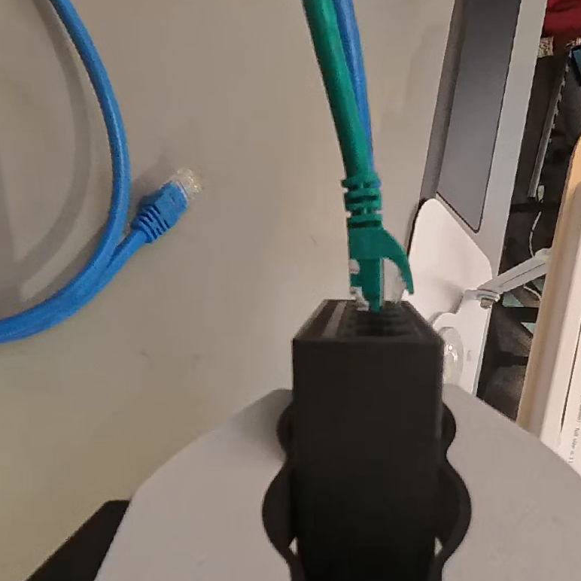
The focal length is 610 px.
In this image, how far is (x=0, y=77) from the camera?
23.6 centimetres

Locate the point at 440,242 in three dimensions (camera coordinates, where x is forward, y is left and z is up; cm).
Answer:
(48.6, -12.1, 3.3)

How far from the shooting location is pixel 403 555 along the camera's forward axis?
92mm

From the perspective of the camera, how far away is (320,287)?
1.223 feet

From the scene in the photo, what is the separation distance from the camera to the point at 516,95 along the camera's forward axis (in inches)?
23.81

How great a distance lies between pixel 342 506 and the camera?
9.3cm

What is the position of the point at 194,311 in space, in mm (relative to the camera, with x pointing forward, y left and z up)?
(297, 42, -14)

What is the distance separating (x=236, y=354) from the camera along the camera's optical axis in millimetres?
317

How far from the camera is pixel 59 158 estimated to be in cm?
25.0

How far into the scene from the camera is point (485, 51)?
54.3 centimetres

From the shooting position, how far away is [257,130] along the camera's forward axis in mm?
332
